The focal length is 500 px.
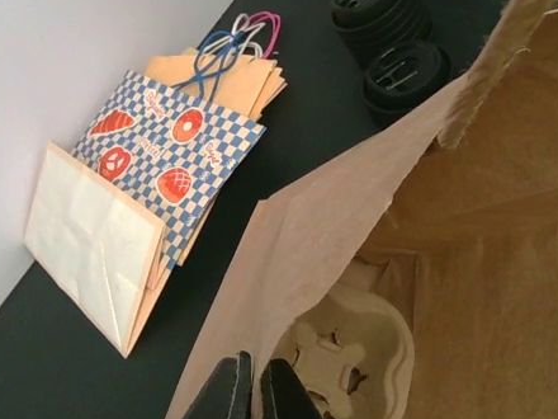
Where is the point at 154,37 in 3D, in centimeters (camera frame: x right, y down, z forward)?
(-17.8, -24.5, 69.8)

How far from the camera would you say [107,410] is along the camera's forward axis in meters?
0.471

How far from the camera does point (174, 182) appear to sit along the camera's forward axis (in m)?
0.530

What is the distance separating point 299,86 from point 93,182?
0.862 feet

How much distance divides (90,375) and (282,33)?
18.77 inches

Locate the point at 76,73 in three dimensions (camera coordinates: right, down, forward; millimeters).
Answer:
(-263, -177, 630)

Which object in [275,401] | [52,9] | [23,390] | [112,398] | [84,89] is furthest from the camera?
[84,89]

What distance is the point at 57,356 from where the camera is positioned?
0.539 meters

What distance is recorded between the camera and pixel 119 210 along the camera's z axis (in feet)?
1.680

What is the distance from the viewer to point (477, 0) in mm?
533

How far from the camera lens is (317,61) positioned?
1.960 feet

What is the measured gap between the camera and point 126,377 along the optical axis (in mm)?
481

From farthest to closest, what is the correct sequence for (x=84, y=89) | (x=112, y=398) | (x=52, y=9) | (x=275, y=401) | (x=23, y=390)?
(x=84, y=89), (x=52, y=9), (x=23, y=390), (x=112, y=398), (x=275, y=401)

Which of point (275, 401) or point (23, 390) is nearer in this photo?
point (275, 401)

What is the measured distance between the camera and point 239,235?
0.513 metres

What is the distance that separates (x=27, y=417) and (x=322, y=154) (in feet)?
1.384

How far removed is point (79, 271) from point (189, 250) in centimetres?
13.7

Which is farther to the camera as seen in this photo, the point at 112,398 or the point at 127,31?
the point at 127,31

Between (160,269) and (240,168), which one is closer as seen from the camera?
(160,269)

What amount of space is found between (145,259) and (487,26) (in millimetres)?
414

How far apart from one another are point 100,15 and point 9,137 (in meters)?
0.195

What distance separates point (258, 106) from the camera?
22.56 inches

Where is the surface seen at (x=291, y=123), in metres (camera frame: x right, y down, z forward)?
(0.013, -0.096, 0.564)
